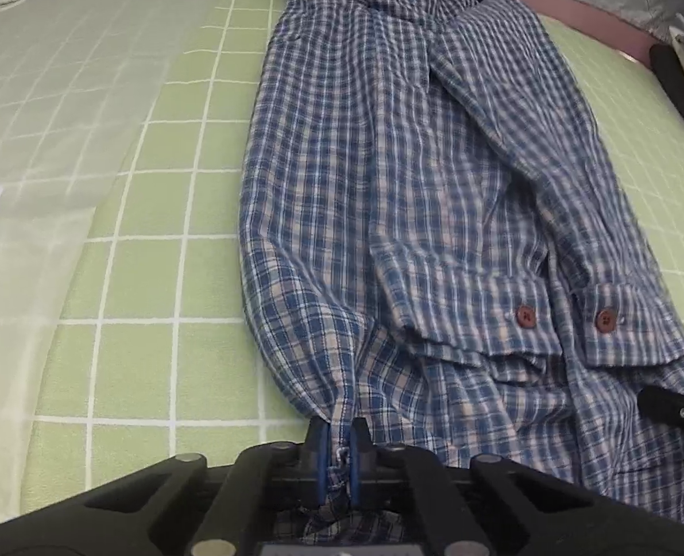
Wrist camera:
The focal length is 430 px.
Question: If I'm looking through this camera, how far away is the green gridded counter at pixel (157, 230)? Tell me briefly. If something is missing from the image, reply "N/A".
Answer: Close to 20.8 centimeters.

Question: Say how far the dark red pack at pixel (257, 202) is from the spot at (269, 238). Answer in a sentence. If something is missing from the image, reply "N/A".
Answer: N/A

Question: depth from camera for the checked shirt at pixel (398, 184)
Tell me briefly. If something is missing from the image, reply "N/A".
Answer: 22.3 centimeters.

